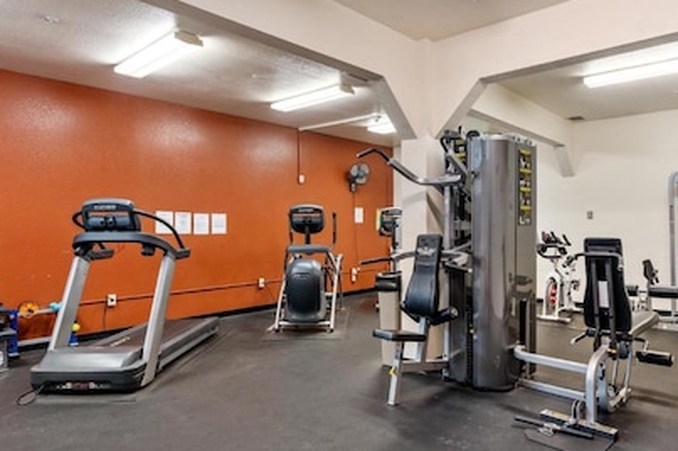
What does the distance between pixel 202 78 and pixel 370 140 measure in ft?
13.9

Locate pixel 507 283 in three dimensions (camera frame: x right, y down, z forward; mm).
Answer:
(1354, 464, 3738)

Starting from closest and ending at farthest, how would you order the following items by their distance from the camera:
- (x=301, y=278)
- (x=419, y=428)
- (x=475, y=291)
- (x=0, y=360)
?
(x=419, y=428) → (x=475, y=291) → (x=0, y=360) → (x=301, y=278)

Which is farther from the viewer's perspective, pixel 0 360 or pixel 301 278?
pixel 301 278

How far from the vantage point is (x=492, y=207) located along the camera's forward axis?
375 centimetres

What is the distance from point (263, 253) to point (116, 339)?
2.96 metres

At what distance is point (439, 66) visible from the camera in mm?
4274

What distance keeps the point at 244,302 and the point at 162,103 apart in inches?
117

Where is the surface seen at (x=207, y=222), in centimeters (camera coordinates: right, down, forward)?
(-179, -3, 684)

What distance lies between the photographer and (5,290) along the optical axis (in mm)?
5245

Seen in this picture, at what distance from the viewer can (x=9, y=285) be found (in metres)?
5.27

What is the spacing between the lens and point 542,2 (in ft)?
11.2

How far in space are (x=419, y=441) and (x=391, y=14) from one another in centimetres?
309

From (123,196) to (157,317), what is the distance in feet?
7.89

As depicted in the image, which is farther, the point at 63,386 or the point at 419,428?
the point at 63,386

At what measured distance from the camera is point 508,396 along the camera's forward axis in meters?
3.60

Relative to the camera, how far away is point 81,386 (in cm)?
413

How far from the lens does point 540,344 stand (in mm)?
5082

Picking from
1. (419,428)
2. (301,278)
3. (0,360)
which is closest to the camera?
(419,428)

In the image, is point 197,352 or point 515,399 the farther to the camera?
point 197,352

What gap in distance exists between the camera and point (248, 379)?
424cm

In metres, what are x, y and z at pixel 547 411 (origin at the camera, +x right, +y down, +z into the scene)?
(1.38, 1.22, 3.05)

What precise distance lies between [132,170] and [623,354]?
18.4 feet
